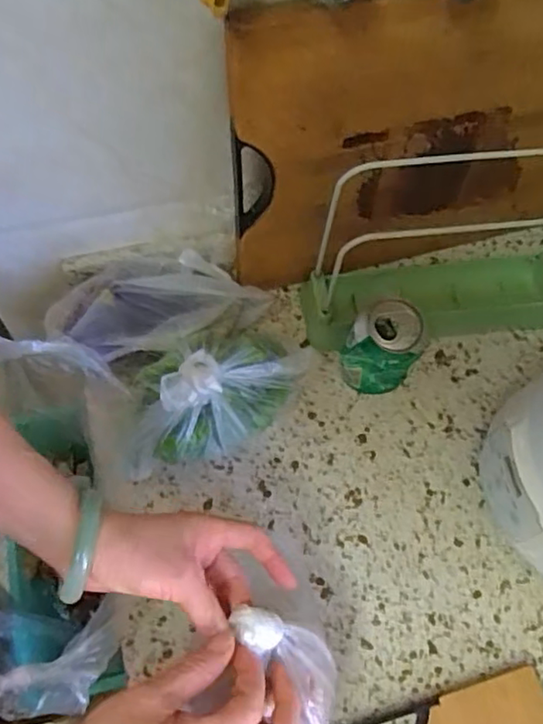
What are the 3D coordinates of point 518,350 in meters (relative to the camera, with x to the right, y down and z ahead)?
(0.268, -0.013, 0.666)

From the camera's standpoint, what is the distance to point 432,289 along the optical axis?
0.683 meters

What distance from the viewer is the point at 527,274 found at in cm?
67.3

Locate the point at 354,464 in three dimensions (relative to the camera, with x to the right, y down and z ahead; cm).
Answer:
(8.2, 10.2, 59.6)

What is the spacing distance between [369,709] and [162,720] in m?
0.245

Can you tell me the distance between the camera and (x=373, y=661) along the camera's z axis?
0.513m

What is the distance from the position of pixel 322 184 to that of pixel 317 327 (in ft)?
0.467

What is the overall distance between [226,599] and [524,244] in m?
0.559

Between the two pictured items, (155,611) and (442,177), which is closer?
(155,611)

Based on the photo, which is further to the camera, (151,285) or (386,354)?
(151,285)

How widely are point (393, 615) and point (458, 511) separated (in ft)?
0.385

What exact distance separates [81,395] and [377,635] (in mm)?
360

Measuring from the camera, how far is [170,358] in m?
0.573

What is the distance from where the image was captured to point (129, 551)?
1.144 feet

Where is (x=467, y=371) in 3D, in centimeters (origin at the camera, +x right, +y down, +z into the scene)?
(20.9, 1.1, 65.3)

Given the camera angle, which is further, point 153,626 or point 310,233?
point 310,233

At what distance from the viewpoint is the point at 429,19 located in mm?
473

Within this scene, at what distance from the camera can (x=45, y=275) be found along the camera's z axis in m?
0.659

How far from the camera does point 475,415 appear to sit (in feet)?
2.057

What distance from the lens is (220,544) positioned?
394 mm

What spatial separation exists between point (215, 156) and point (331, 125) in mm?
109

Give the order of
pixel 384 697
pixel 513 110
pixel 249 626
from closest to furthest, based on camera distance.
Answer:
1. pixel 249 626
2. pixel 384 697
3. pixel 513 110

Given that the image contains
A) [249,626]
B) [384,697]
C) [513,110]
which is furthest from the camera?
[513,110]
